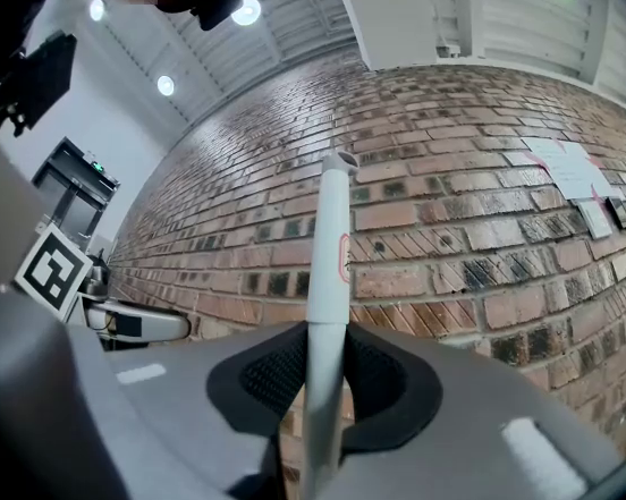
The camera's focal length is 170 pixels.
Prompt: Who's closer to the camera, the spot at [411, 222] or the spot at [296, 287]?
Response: The spot at [411, 222]

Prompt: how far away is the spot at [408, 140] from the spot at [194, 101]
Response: 615.4 centimeters

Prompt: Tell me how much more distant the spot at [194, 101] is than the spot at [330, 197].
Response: 326.8 centimeters

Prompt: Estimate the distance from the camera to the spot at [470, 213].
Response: 22.6 centimeters

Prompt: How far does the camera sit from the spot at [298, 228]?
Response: 37.1 centimeters

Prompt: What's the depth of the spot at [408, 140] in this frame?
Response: 34.6 centimeters

